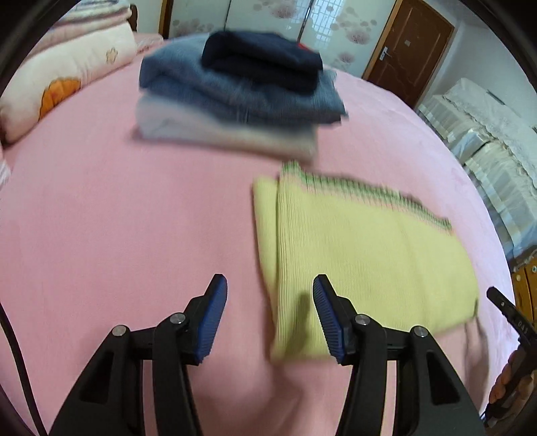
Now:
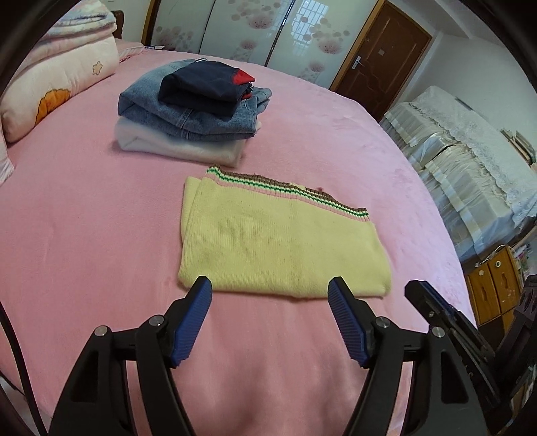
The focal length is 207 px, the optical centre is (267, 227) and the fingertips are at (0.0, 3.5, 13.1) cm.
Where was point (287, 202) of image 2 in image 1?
[384, 210]
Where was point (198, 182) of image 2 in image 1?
[274, 185]
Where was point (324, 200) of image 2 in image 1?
[416, 208]
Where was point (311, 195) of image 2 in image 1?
[405, 202]
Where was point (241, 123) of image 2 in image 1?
[329, 104]
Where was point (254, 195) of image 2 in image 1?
[349, 202]
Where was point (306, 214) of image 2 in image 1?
[404, 225]
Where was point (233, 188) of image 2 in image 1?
[324, 193]
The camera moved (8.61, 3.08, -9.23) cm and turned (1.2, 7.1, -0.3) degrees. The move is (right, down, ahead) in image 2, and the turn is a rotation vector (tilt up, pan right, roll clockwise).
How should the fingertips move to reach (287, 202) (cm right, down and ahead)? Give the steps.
In image 1: (384, 210)
Lens distortion: too large to triangulate
Depth by eye ≈ 32.2 cm
Right of the camera ≈ 3.1 cm
Down from the camera ≈ -4.1 cm
From the fingertips = (right, down, depth) - fingertips = (3.1, -4.1, 32.2) - (0.0, 3.5, 13.1) = (3.1, -7.6, 19.1) cm
Between the fingers? no
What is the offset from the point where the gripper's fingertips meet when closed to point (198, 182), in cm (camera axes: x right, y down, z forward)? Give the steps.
In image 1: (274, 185)
Lens distortion: too large to triangulate
Depth by eye ≈ 28.8 cm
Right of the camera ≈ -10.2 cm
Down from the camera ≈ -6.7 cm
From the fingertips = (right, down, depth) - fingertips = (-10.2, -6.7, 28.8) - (0.0, 3.5, 13.1) = (-10.2, -10.2, 15.7) cm
Between the fingers? no
